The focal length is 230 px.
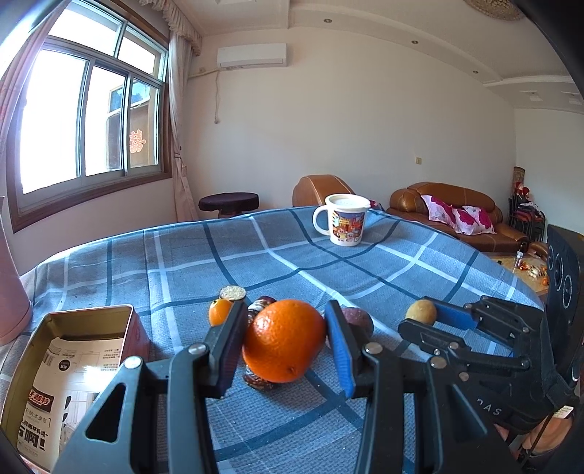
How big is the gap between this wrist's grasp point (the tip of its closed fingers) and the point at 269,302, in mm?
108

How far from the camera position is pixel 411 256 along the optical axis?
0.388 metres

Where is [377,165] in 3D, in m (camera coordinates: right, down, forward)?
(1.091, -1.002, 2.367)

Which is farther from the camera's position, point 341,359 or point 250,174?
point 250,174

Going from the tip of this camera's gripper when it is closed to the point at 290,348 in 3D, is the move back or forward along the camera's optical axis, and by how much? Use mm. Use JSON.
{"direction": "back", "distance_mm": 39}

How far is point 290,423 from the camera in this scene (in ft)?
0.435

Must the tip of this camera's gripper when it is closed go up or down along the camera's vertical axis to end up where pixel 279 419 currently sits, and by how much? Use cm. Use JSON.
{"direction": "down", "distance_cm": 9.7}

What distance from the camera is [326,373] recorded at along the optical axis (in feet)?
0.593

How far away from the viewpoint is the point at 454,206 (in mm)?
2151

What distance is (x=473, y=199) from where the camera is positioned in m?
2.208

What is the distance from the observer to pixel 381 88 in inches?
78.29

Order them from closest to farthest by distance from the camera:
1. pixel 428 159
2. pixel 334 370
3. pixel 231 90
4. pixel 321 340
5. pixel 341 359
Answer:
pixel 341 359 < pixel 321 340 < pixel 334 370 < pixel 231 90 < pixel 428 159

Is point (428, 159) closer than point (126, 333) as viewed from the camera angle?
No

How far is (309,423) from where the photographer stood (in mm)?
132

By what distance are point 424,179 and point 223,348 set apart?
3133 mm

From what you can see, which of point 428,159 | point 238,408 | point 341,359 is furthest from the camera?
point 428,159

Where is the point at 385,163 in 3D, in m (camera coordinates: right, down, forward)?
(1.200, -1.040, 2.356)

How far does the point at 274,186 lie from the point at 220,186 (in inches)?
24.33

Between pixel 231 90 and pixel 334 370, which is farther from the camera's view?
pixel 231 90

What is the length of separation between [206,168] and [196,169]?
122mm

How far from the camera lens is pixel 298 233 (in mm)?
493

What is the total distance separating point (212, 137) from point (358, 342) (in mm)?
2633

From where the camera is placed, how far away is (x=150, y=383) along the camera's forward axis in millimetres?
60

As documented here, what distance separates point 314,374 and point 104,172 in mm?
1734

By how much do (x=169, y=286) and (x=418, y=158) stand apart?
3.017m

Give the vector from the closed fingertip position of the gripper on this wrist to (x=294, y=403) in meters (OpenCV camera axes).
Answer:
(0.007, 0.091, 0.021)

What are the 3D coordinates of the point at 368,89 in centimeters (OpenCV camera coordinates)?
(98.3, -188.7, 200.5)
